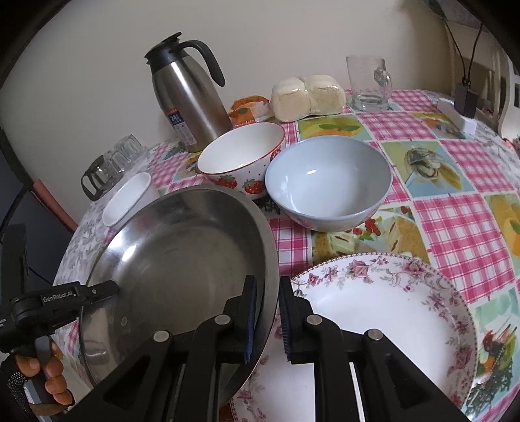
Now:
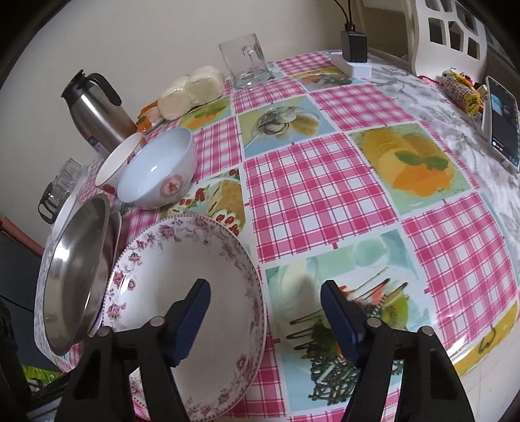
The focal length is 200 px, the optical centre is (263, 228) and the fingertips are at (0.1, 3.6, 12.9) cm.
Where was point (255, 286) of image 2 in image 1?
[469, 334]
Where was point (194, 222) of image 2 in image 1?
[404, 265]
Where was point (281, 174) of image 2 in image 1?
[450, 225]
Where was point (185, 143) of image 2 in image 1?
[357, 160]
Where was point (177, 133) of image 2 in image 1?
[347, 143]
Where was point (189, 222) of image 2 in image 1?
[397, 264]
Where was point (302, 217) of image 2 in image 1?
[471, 271]
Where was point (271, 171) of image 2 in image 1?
[441, 219]
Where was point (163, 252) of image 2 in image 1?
[343, 292]
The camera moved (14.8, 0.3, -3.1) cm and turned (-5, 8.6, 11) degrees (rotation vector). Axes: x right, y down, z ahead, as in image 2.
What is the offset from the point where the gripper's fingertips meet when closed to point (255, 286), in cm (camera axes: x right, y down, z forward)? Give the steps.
Match in image 1: (469, 334)
Lens distortion: too large to triangulate
Estimated depth ≈ 12.4 cm
Right of the camera = (x - centre x) · depth / focal length = (255 - 263) · 12.4 / 200 = -0.5 cm
Down from the camera = (y - centre y) · depth / focal length = (286 - 228) · 12.4 / 200 = 3.6 cm
Offset = (right, down, depth) - fingertips = (-0.5, 3.6, 12.4) - (0.1, 3.6, 12.9) = (-0.6, 0.0, -0.5) cm
Between the fingers? yes
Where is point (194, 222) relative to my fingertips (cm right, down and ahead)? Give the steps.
Match in image 1: (404, 265)
Lens distortion: too large to triangulate
Estimated depth ≈ 16.7 cm
Right of the camera ≈ -6.0 cm
Down from the camera ≈ -0.6 cm
Offset = (right, down, depth) - fingertips = (-6.0, -0.6, 16.7) - (0.1, 3.6, 12.9) = (-6.1, -4.2, 3.8) cm
Between the fingers? no
